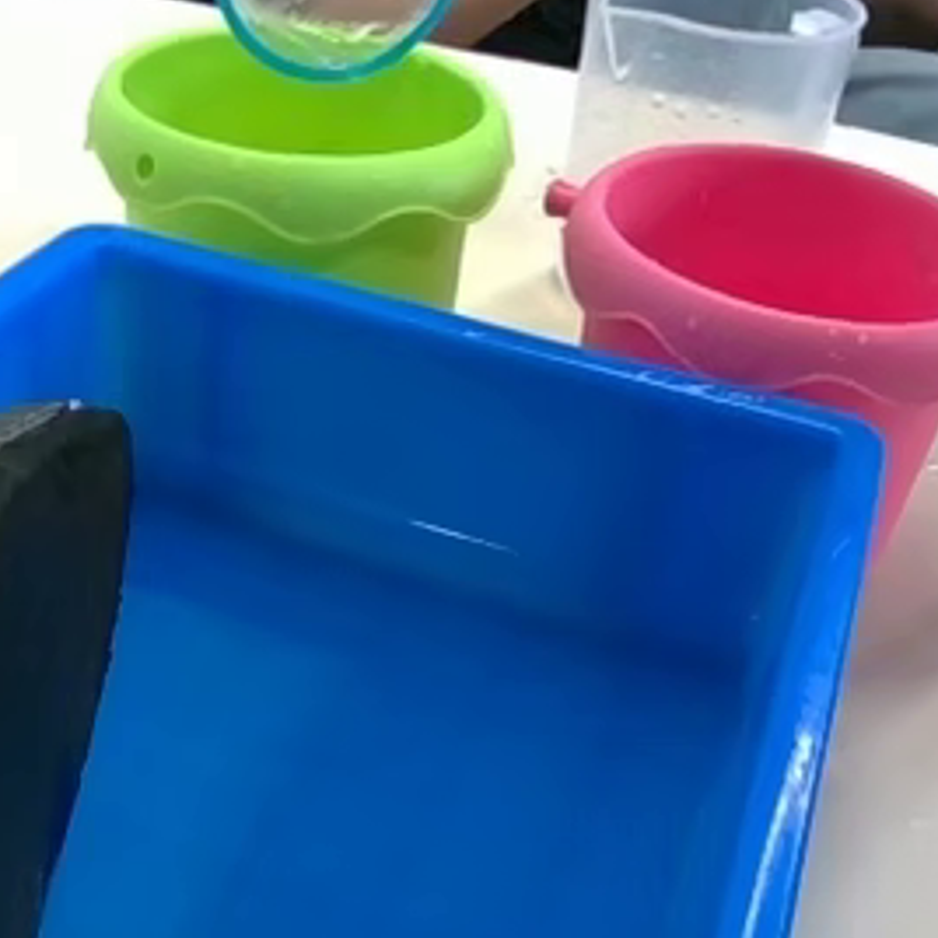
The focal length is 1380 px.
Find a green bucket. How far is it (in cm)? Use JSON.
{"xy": [362, 183], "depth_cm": 33.4}
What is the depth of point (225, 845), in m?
0.260
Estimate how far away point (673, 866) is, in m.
0.270
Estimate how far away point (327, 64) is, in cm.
37.2
